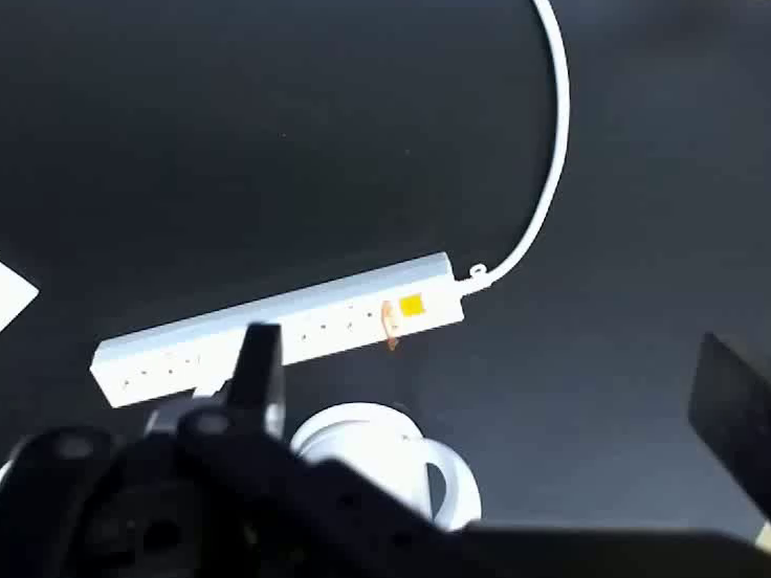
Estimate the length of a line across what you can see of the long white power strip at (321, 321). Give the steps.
Actual span ≈ 32.4 cm
Edge pixels: (97, 380), (457, 286)
Span in the image = √((457 − 97)² + (380 − 286)²) = 372 px
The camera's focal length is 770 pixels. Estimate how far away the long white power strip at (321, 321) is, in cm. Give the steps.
Distance = focal length × actual span / span in the image = 770 × 32.4 / 372 = 67.1 cm
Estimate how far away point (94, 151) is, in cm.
60.1
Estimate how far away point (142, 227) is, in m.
0.637
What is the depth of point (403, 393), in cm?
74.0
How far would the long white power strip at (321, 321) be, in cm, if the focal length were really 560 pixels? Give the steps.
Distance = focal length × actual span / span in the image = 560 × 32.4 / 372 = 48.8 cm
